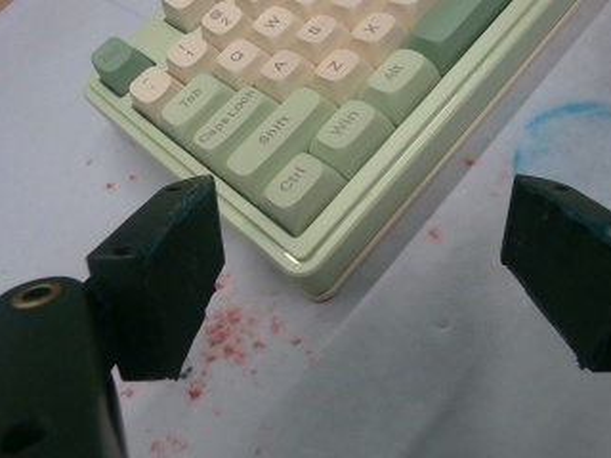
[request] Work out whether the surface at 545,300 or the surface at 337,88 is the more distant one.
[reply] the surface at 337,88
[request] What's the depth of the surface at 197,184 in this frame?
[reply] approximately 9.5 centimeters
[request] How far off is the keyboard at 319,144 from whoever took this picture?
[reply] approximately 11.4 centimeters
